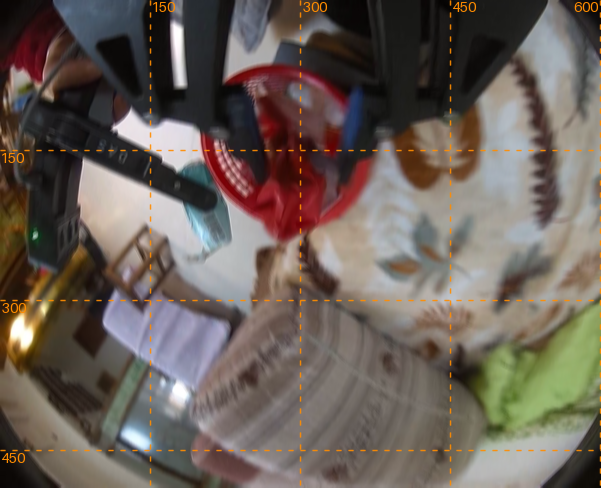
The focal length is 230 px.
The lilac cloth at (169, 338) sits 139.0 centimetres from the camera.
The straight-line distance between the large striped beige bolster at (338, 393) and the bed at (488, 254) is 31.3 centimetres.
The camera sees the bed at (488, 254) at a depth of 24.1 centimetres.
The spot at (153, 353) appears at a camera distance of 125.9 centimetres.
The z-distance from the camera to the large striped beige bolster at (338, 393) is 31.3 centimetres.
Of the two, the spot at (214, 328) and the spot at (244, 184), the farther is the spot at (214, 328).
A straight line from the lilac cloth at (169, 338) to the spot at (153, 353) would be 18.7 centimetres long.
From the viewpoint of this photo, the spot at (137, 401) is 192.2 centimetres away.
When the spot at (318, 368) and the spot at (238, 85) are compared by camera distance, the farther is the spot at (318, 368).
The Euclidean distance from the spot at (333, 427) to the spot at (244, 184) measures 41.6 centimetres.
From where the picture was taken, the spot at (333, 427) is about 28.3 centimetres away.
